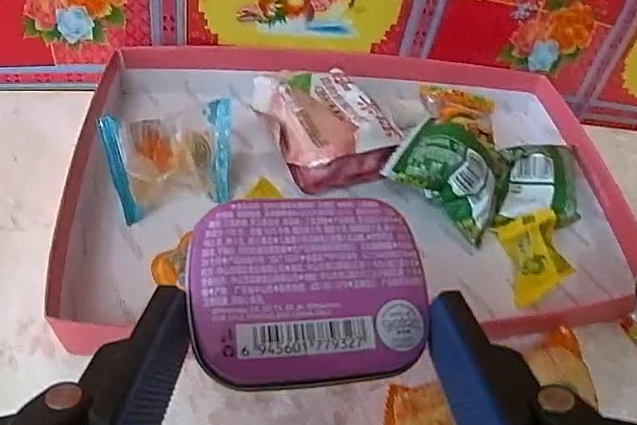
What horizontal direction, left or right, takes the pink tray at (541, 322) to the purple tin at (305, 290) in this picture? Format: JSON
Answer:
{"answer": "left"}
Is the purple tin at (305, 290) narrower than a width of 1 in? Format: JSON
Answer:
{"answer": false}
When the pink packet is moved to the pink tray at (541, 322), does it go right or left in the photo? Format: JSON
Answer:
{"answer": "right"}
